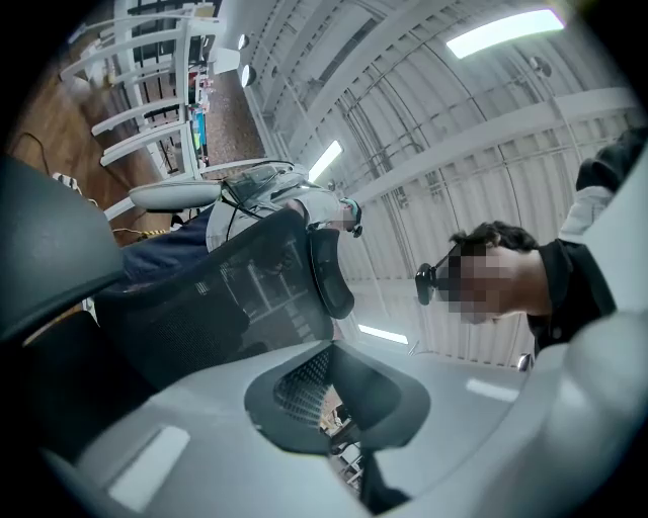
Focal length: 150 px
### In this picture, how far from the camera is the surface at (411, 298)?
7.6 feet

### Which one is closer up, the surface at (410, 266) or the surface at (358, 267)?
the surface at (410, 266)

### Of the two, the surface at (303, 143) and the surface at (374, 149), which is closest to the camera?
the surface at (374, 149)

